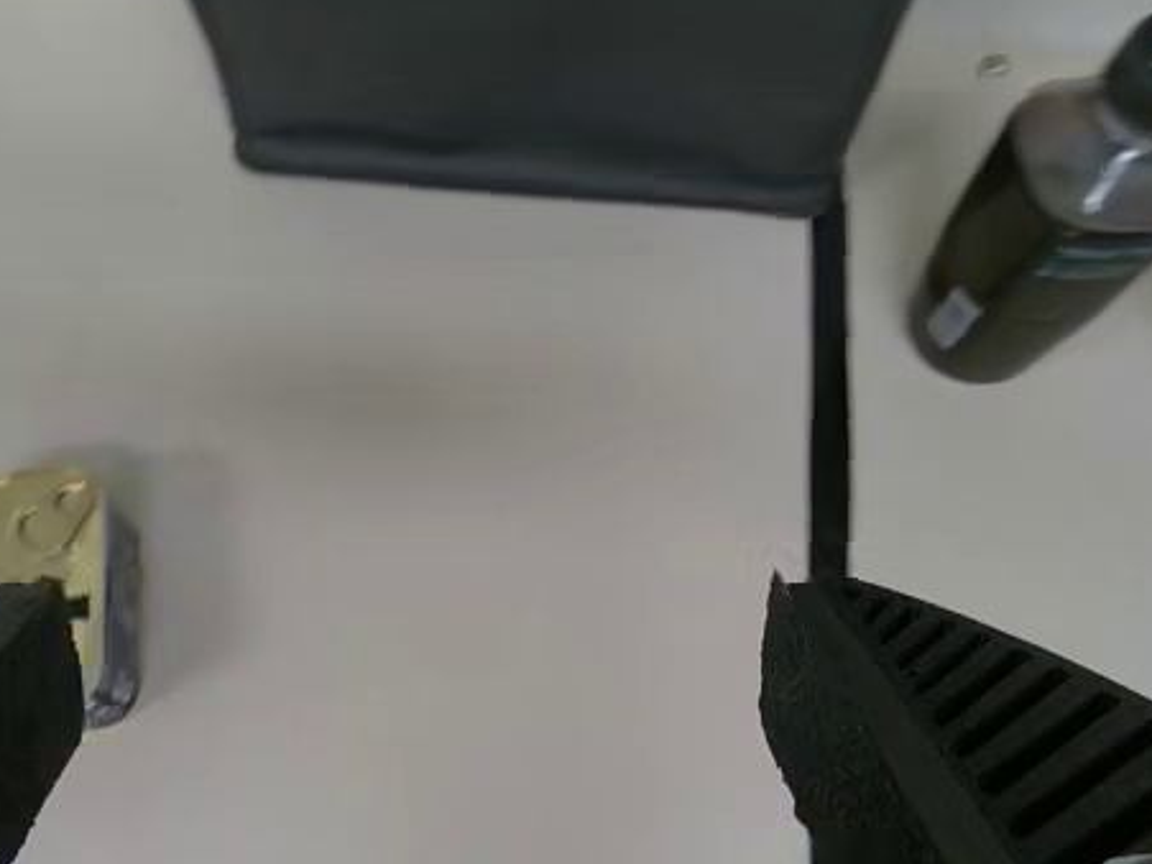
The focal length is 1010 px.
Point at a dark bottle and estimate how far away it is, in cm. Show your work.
Location: (1089, 185)
Opposite edges: (1012, 115), (1146, 265)
Size in pixels = √((1146 − 1012)² + (265 − 115)²) = 201 px
Actual size ≈ 7.4 cm
Distance from the camera = focal length × actual size / size in pixels = 1010 × 7.4 / 201 = 37.2 cm
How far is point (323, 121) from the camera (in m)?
0.477
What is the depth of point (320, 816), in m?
0.401
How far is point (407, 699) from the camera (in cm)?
41.7
